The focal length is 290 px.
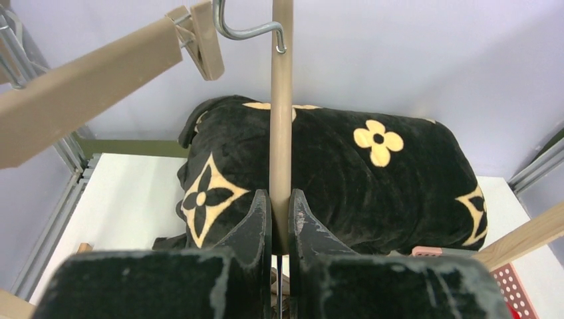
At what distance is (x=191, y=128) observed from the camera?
63.9 cm

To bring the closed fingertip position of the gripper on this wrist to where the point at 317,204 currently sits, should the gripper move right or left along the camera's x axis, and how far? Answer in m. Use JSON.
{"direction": "right", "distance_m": 0.056}

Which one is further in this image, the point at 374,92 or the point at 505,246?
the point at 374,92

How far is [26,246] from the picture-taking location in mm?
546

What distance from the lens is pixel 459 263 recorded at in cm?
3.6

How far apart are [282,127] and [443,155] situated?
1.771ft

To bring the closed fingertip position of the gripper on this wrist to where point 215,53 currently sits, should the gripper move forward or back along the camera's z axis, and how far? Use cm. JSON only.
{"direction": "forward", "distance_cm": 7.1}

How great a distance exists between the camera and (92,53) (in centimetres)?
14.4

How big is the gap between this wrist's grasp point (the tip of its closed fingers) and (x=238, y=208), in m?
0.35

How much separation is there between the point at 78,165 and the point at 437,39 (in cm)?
83.0

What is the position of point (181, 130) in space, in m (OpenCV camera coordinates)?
(-0.263, -0.075, 0.720)

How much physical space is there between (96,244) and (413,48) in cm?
73.4

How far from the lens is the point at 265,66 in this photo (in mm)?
598

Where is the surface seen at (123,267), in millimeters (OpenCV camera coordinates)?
(-20, 13, 34)

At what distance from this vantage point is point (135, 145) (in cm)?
72.1

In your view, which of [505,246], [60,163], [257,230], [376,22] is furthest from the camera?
[60,163]

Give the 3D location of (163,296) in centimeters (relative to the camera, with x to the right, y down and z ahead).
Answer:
(-1.4, 1.5, 3.2)

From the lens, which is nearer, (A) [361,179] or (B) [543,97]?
(A) [361,179]

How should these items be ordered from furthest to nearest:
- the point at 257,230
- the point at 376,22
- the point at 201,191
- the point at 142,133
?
the point at 142,133 → the point at 376,22 → the point at 201,191 → the point at 257,230

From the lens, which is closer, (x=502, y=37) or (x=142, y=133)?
(x=502, y=37)

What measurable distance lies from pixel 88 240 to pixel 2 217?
0.443 feet

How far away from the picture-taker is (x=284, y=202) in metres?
0.12

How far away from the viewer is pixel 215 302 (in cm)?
3.3

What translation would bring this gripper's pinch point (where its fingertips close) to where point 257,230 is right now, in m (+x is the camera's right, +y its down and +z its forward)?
(-0.008, 0.004, -0.056)

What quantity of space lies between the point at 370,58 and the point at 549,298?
0.65 m

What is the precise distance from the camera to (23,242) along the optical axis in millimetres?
540

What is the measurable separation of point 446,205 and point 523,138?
425 millimetres
